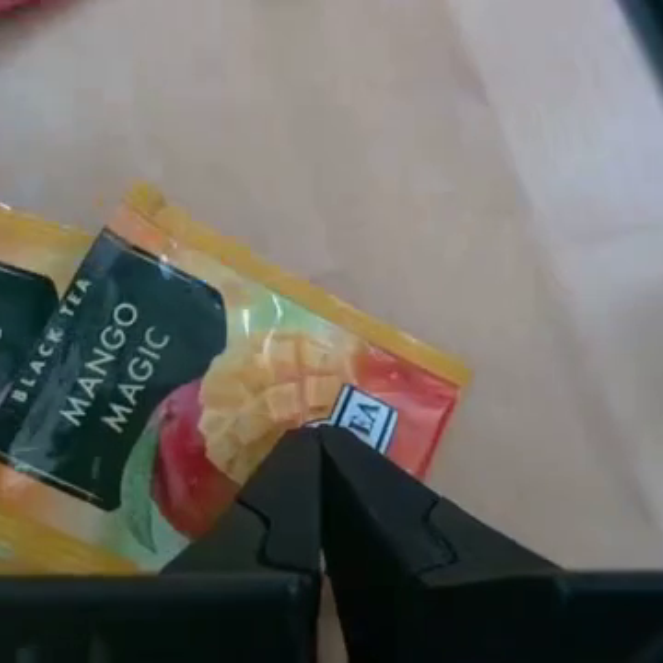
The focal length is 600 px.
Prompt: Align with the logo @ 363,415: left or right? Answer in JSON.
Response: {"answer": "right"}

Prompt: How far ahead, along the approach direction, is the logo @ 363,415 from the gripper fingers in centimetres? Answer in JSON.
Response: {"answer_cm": 1.0}

